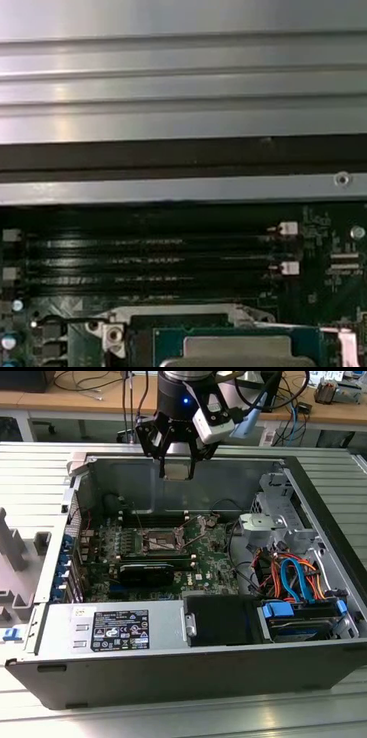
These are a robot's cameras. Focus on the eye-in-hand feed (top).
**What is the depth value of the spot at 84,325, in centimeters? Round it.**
31 cm

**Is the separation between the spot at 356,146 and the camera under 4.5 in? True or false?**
False

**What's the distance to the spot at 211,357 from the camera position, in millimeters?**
147 mm

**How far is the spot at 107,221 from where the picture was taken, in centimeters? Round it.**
32 cm

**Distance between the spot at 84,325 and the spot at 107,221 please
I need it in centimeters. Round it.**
6 cm

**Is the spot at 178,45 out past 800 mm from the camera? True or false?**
False

